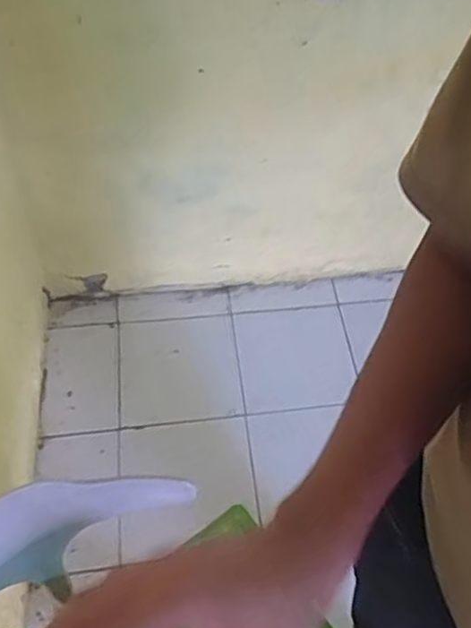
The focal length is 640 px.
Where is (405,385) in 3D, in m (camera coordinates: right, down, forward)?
(0.106, 0.045, 0.400)

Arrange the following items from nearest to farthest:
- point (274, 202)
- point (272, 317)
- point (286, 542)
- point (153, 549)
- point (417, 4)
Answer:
point (286, 542), point (417, 4), point (153, 549), point (274, 202), point (272, 317)

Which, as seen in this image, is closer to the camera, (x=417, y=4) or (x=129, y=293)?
(x=417, y=4)

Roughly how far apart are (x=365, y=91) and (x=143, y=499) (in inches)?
34.60

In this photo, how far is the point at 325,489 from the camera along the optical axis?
1.211 ft

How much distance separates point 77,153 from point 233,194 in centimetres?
36.0

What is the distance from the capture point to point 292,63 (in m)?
1.19

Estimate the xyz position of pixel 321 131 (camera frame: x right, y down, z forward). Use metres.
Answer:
(0.179, -0.379, 1.290)

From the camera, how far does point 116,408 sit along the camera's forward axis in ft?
5.02

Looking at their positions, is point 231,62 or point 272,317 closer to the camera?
point 231,62

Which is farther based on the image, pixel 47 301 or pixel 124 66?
pixel 47 301

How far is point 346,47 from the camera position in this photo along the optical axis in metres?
1.17

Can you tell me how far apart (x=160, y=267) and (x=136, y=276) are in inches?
2.91

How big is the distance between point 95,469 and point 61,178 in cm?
63.5

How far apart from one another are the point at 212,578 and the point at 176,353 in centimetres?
130.4

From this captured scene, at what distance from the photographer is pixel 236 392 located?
1.55 m

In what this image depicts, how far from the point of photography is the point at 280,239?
1.64 meters

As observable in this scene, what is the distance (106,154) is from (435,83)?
2.290 feet

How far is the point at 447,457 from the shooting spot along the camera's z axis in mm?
428

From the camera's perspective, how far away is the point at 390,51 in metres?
1.18

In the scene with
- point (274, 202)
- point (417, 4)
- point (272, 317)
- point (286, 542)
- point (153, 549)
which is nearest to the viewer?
point (286, 542)

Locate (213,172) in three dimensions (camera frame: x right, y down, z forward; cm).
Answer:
(-4.9, -31.6, 140.6)

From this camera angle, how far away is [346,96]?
1237 millimetres
